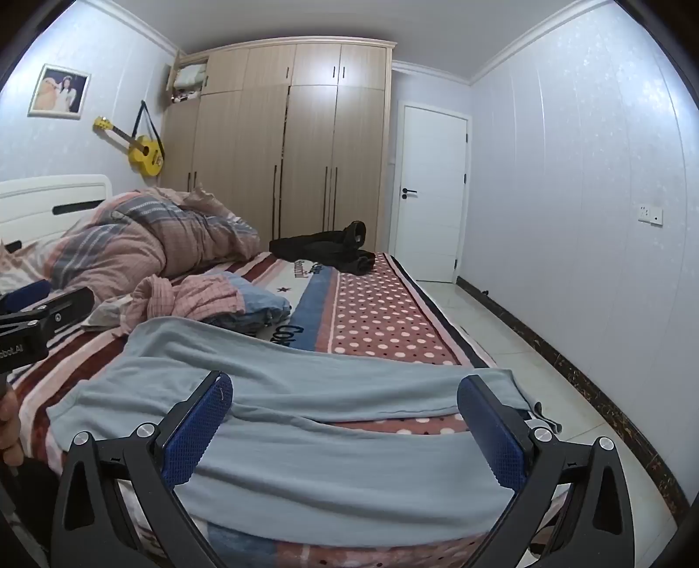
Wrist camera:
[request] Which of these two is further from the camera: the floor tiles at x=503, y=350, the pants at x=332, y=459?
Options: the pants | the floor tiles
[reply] the floor tiles
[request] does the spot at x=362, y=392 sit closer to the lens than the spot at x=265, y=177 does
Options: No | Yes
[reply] Yes
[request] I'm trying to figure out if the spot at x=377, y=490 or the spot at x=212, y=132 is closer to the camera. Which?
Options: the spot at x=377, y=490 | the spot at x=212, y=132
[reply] the spot at x=377, y=490
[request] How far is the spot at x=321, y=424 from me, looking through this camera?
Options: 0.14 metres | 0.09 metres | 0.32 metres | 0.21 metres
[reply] 0.32 metres
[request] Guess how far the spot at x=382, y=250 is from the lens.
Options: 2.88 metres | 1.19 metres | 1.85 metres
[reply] 2.88 metres
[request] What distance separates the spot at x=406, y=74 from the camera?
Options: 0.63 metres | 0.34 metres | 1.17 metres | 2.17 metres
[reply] 2.17 metres
